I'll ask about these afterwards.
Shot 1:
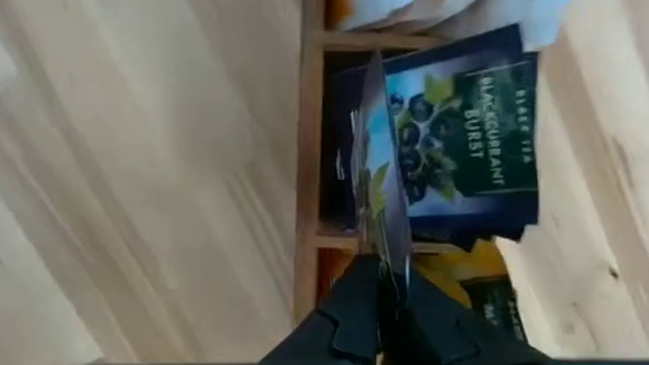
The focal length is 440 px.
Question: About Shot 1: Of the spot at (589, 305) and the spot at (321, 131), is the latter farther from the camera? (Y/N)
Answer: N

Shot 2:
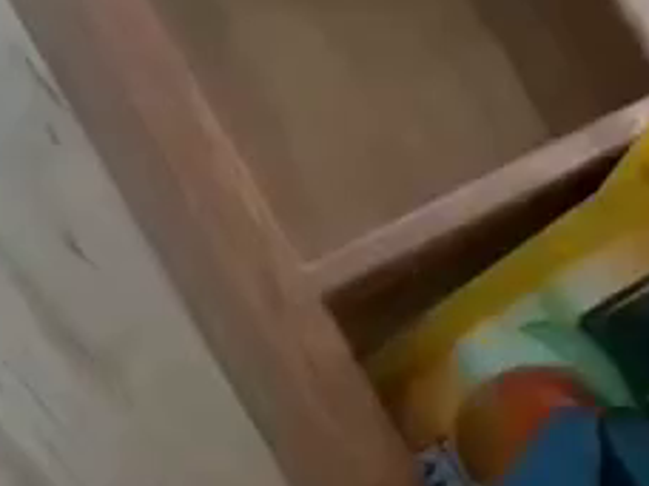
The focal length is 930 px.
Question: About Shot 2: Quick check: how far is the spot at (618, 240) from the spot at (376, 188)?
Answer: approx. 0.058 meters

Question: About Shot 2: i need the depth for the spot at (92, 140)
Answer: approx. 0.166 meters

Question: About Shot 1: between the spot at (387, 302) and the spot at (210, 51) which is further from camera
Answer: the spot at (210, 51)

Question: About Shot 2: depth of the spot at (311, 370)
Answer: approx. 0.106 meters

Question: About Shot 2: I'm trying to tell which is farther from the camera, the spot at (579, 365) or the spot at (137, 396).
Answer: the spot at (137, 396)

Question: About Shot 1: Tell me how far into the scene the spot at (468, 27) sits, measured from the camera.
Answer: approx. 0.144 meters

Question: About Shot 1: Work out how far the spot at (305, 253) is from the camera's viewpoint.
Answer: approx. 0.180 meters

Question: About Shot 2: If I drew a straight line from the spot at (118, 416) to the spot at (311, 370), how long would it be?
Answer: approx. 0.059 meters

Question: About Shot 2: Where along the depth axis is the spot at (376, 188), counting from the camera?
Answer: approx. 0.169 meters

